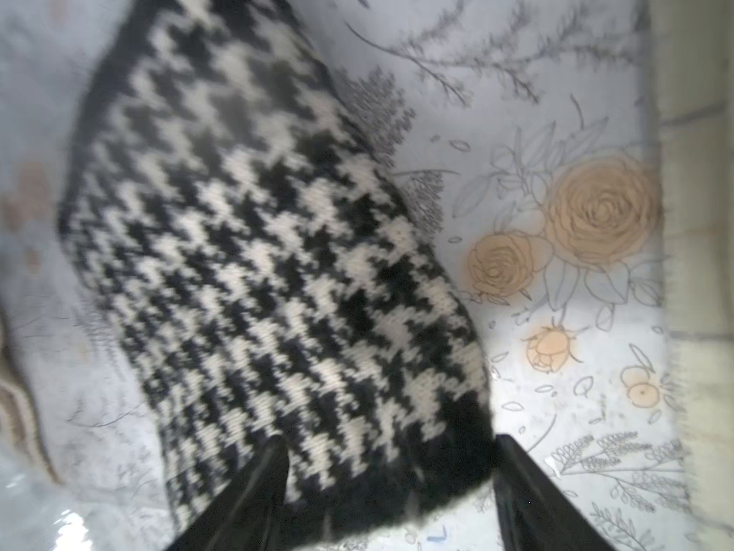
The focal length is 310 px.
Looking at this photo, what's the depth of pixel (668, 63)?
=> 9.7cm
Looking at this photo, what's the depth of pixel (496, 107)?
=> 12.0cm
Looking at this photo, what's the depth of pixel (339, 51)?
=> 14.1cm
